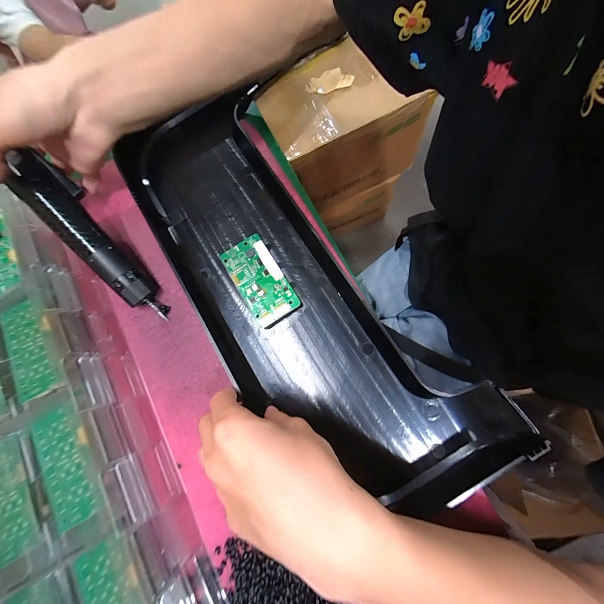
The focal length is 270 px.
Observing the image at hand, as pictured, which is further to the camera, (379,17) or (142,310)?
(142,310)

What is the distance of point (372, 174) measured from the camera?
0.791 meters

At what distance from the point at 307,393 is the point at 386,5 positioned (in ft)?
1.103

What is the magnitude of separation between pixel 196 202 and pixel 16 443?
0.287 metres

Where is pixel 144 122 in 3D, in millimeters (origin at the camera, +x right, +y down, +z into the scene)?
(-134, -153, 232)

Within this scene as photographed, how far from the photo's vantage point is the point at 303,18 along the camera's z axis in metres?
0.244

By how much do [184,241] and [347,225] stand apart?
0.807 m

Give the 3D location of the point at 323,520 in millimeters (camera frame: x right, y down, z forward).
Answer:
(11, 109, 136)

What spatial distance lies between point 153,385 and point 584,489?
41.04 inches

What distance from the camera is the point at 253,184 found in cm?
31.6

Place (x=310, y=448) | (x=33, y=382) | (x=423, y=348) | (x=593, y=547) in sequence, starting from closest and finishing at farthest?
1. (x=310, y=448)
2. (x=33, y=382)
3. (x=423, y=348)
4. (x=593, y=547)

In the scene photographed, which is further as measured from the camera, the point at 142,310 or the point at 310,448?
the point at 142,310

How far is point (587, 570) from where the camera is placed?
18.8 centimetres

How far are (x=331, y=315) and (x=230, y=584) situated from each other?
256mm

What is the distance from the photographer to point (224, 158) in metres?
0.324

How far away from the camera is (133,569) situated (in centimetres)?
21.4

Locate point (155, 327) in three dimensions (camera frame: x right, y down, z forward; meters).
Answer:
(-0.161, 0.028, 0.299)

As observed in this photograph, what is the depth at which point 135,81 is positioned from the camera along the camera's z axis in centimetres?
20.9

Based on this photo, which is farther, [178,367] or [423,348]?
[423,348]

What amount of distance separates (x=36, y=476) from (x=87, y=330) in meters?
0.131

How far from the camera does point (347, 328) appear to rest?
0.272m

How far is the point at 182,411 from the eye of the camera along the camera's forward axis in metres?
0.277

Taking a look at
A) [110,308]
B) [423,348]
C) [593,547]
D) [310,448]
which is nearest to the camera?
[310,448]
